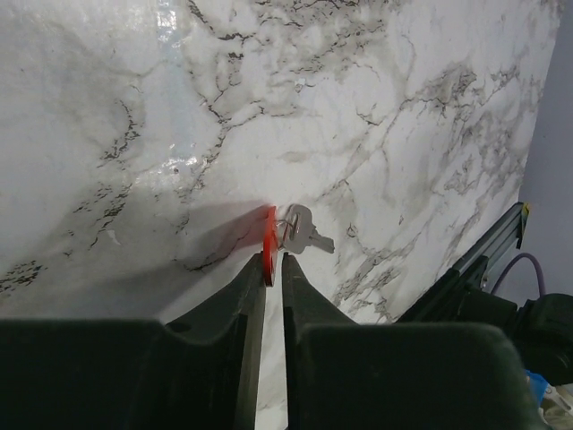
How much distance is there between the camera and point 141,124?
11.5cm

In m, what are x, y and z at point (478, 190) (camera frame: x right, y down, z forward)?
(0.223, -0.034, 0.410)

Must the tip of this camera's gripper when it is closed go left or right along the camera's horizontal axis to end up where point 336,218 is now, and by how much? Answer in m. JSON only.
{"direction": "right", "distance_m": 0.035}

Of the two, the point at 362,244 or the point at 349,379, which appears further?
the point at 362,244

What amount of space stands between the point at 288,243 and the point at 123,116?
100mm

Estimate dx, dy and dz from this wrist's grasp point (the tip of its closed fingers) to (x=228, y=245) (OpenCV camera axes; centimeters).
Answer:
(-2.0, -0.7, 0.6)

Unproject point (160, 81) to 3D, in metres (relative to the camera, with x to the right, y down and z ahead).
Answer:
(-0.043, -0.046, 0.116)

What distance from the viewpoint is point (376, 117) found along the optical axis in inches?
8.40

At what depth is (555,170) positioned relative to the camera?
1.893 feet

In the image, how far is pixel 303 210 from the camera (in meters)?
0.18

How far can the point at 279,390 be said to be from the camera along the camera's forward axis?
0.710 ft

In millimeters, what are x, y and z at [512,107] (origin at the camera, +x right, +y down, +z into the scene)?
(271, -135, 421)

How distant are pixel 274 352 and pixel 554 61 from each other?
60.5 centimetres

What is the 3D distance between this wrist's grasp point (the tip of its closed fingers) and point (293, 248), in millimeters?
39

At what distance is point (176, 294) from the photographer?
14.3 centimetres

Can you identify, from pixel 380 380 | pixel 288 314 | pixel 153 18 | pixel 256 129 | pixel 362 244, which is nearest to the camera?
pixel 380 380

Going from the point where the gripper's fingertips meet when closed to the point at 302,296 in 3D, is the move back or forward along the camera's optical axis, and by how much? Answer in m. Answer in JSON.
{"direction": "back", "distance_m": 0.052}

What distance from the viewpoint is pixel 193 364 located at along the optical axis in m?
0.05

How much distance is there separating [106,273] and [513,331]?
0.42 m

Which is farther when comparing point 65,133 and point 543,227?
point 543,227

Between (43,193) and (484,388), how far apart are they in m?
0.11

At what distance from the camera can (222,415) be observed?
0.07 meters

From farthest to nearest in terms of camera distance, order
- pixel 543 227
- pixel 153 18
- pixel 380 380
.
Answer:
1. pixel 543 227
2. pixel 153 18
3. pixel 380 380

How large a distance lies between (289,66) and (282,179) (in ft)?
0.17

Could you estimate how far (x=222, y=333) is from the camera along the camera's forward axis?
0.07 metres

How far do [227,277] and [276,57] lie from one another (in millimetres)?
98
